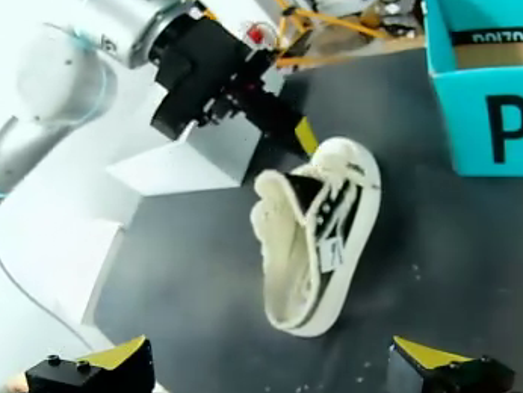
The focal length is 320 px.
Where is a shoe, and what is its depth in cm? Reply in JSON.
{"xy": [312, 215], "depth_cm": 32.3}
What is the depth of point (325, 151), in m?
0.389
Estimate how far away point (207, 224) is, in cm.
58.6
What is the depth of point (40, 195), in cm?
126.5
